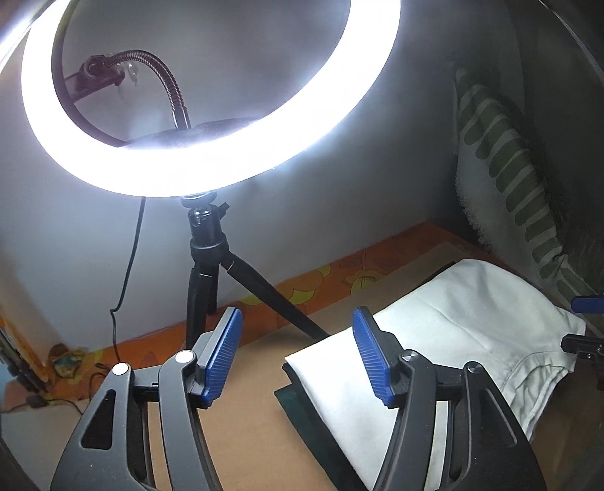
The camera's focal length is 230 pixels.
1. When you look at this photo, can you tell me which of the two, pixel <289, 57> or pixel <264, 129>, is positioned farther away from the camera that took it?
Pixel <289, 57>.
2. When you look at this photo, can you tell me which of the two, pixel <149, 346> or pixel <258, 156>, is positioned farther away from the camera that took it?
Pixel <149, 346>.
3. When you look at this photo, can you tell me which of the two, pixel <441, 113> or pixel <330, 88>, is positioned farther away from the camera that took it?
Pixel <441, 113>.
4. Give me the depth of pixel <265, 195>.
0.291 m.
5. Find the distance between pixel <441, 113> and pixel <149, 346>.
0.688 m.
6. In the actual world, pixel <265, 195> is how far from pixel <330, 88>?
0.196 m.
